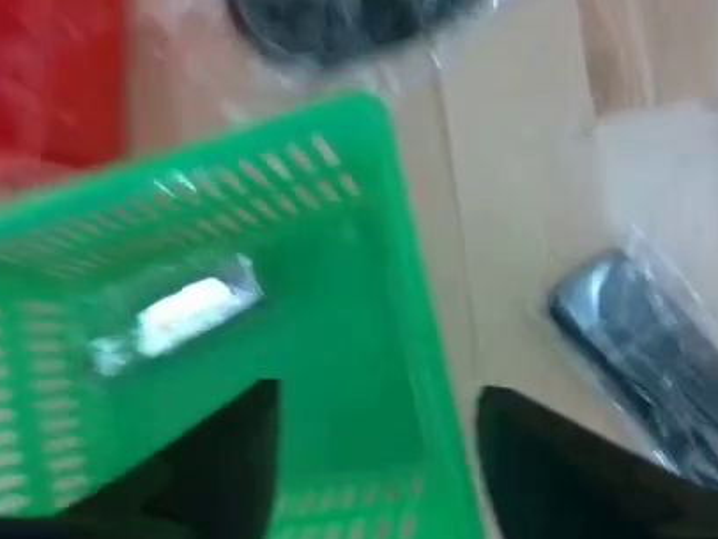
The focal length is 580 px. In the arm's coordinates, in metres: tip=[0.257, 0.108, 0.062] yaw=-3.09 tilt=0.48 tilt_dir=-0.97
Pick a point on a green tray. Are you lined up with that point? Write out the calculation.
Green tray: pixel (282, 195)
Going straight down, the gripper lands at: (419, 375)
Gap right in the picture ~ -0.040 m
Gap up in the picture ~ 0.055 m
Picture right, in the arm's axes = (cos(yaw), sin(yaw)) = (cos(-3.09), sin(-3.09)) = (-0.999, -0.052)
Picture up, in the arm's axes = (-sin(yaw), cos(yaw)) = (0.052, -0.999)
Move = gap right * picture right + gap up * picture up = -0.040 * (-0.999, -0.052) + 0.055 * (0.052, -0.999) = (0.043, -0.053) m
Goal = tip + move = (0.257, 0.108) + (0.043, -0.053) = (0.300, 0.055) m
Length of the move = sqrt(0.043**2 + (-0.053)**2) = 0.068 m
Lined up (within 0.02 m)? 0.068 >= 0.02, so no
